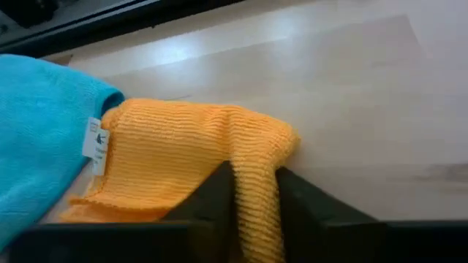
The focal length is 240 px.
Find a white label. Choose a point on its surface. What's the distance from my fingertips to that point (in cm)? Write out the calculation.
Where the fingertips would meet: at (256, 171), depth ≈ 10.9 cm
White label: at (93, 125), depth ≈ 12.3 cm
Ahead = object depth - fingertip depth = 12.3 - 10.9 = 1.4 cm
Right of the fingertips ≈ -8.4 cm
Down from the fingertips ≈ -2.1 cm
Total distance = √(ahead² + right² + down²) = √(1.4² + (-8.4)² + (-2.1)²) = 8.8 cm
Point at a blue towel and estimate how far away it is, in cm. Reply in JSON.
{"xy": [53, 96], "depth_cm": 17.4}
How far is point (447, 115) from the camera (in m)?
0.096
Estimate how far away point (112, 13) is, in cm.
20.7
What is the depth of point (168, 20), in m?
0.196
